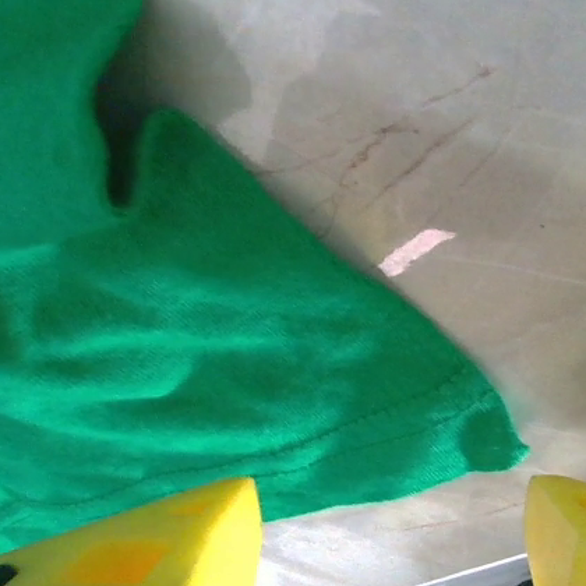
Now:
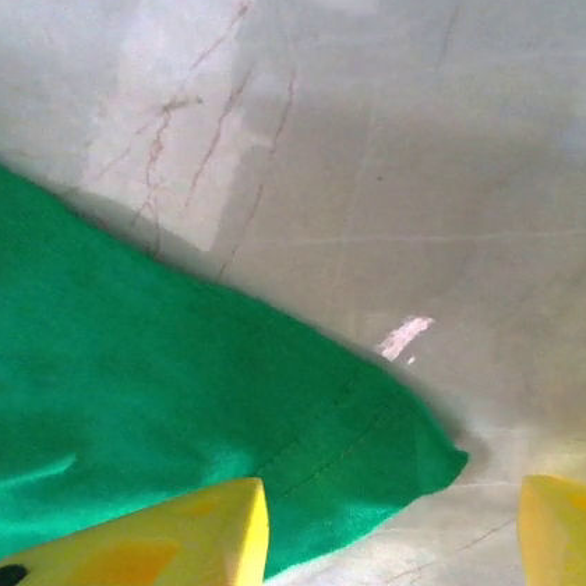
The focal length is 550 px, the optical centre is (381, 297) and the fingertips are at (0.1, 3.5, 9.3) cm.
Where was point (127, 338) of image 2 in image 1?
[273, 303]
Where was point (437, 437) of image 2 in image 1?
[508, 430]
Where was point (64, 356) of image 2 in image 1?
[210, 306]
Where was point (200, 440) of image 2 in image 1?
[300, 394]
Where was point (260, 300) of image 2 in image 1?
[399, 296]
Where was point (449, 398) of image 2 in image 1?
[524, 400]
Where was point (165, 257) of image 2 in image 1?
[330, 244]
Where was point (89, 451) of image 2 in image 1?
[194, 384]
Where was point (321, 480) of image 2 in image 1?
[397, 445]
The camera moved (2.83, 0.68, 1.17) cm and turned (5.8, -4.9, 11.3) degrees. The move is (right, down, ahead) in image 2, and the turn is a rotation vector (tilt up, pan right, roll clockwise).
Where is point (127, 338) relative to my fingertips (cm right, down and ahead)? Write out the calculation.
In image 1: (273, 303)
Lens distortion: small
With the camera's turn undone = (273, 303) rotated by (-5.8, 4.9, -11.3) degrees = (329, 375)
Disparity in x = 329 − 127 = 202 px
Pixels from centre = 329 − 381 = -52 px
Depth = (focal length × move right − pixels from centre × move ahead) ÷ disparity = (550 × 2.83 − (-52) × 1.17) ÷ 202 = (1556.5 − (-60.84)) ÷ 202 = 1617.34 ÷ 202 = 8.0 cm
Right of the camera = (x − centre x) × depth ÷ focal length = (127 − 381) × 8.0 ÷ 550 = -3.7 cm
Down from the camera = (y − centre y) × depth ÷ focal length = (338 − 297) × 8.0 ÷ 550 = 0.6 cm
From the fingertips = (right, down, depth) − fingertips = (-3.7, 0.6, 8.0) − (0.1, 3.5, 9.3) = (-3.8, -2.9, -1.3) cm
Would closing now pinch that exact spot? no
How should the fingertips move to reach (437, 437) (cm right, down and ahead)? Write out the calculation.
In image 1: (508, 430)
Lens distortion: small
With the camera's turn undone = (508, 430) rotated by (-5.8, 4.9, -11.3) degrees = (594, 460)
Disparity in x = 594 − 437 = 157 px
Pixels from centre = 594 − 381 = 213 px
Depth = (focal length × move right − pixels from centre × move ahead) ÷ disparity = (550 × 2.83 − 213 × 1.17) ÷ 157 = (1556.5 − 249.21) ÷ 157 = 1307.29 ÷ 157 = 8.3 cm
Right of the camera = (x − centre x) × depth ÷ focal length = (437 − 381) × 8.3 ÷ 550 = 0.8 cm
Down from the camera = (y − centre y) × depth ÷ focal length = (437 − 297) × 8.3 ÷ 550 = 2.1 cm
From the fingertips = (right, down, depth) − fingertips = (0.8, 2.1, 8.3) − (0.1, 3.5, 9.3) = (0.7, -1.4, -1.0) cm
Would closing now pinch that exact spot? maybe
